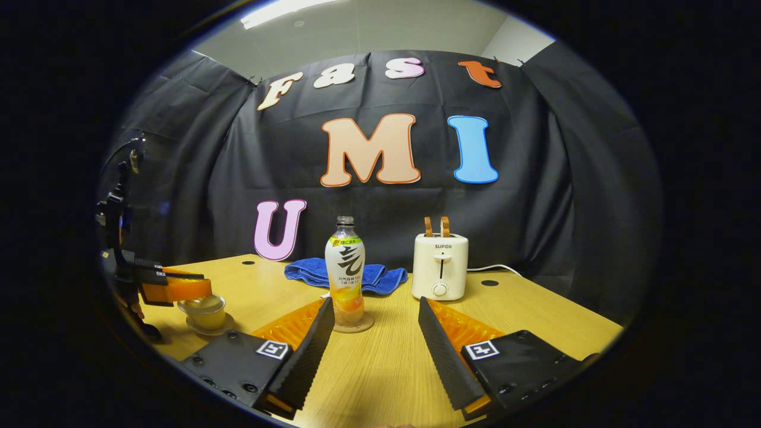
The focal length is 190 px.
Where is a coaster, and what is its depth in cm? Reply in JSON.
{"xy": [355, 324], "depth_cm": 27.5}
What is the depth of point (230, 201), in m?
0.768
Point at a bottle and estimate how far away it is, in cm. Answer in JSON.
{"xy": [346, 267], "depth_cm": 25.8}
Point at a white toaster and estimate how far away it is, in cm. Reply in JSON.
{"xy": [440, 267], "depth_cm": 35.9}
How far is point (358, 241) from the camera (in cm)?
27.6
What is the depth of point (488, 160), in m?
0.530
